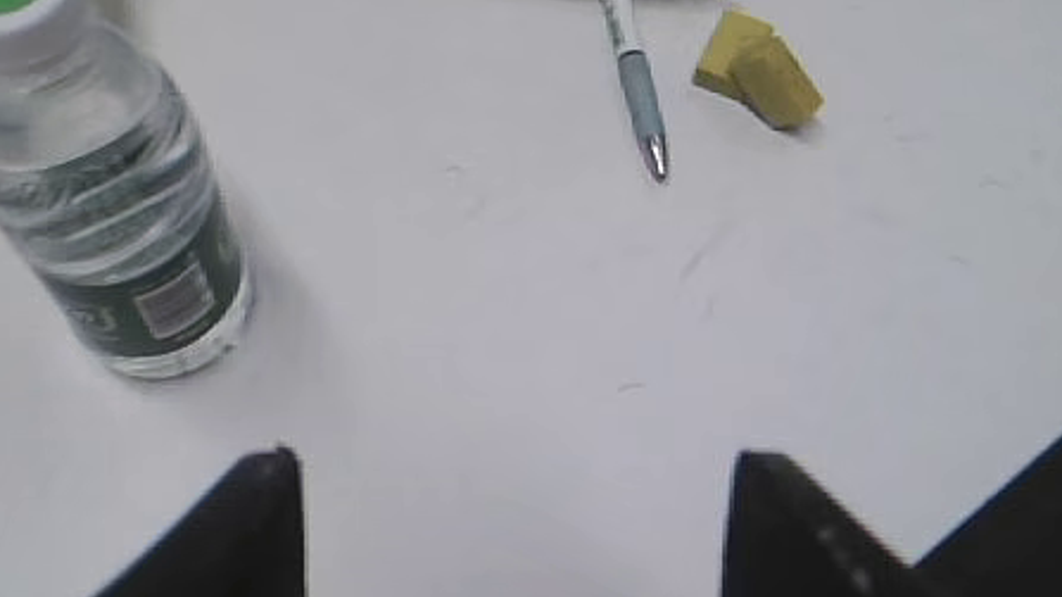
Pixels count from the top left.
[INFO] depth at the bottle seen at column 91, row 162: 29.2 cm.
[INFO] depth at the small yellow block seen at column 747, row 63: 42.9 cm.
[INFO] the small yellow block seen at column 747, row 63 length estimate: 4.9 cm.
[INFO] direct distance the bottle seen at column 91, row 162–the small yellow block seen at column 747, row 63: 24.2 cm.
